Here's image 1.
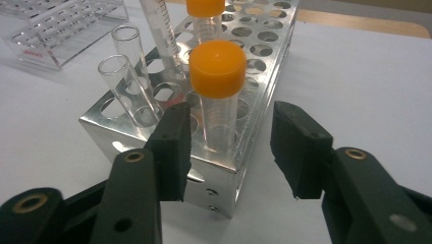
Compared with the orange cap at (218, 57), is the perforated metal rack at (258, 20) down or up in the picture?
Up.
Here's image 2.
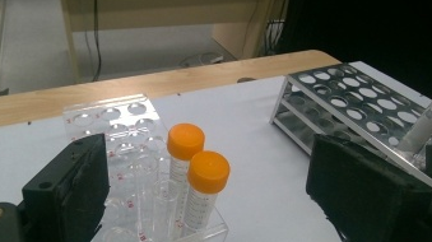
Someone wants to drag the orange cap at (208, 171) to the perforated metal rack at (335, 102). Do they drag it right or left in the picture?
Right.
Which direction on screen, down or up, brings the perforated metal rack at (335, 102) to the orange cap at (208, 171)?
Down.
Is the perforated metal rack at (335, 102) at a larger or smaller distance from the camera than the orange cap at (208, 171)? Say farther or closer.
Farther.
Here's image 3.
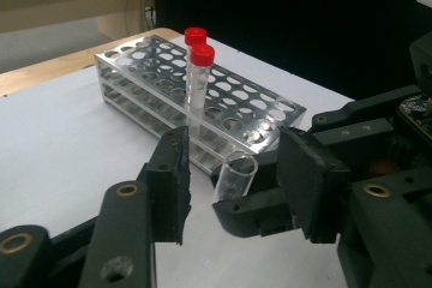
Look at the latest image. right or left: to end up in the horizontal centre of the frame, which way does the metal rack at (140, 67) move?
Right.
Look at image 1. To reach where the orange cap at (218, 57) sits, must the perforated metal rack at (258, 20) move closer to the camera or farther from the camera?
Closer.
